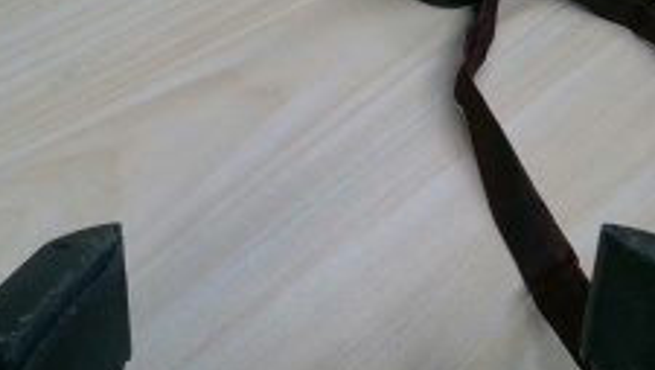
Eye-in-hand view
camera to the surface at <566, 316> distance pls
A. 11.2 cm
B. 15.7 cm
B.
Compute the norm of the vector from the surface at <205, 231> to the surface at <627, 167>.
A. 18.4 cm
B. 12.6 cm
B.
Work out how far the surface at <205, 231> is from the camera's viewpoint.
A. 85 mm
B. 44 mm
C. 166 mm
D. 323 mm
C.
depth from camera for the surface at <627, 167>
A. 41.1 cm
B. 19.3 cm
B.
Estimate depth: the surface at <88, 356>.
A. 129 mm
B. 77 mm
B.
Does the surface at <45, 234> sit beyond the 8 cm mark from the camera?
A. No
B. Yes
B.
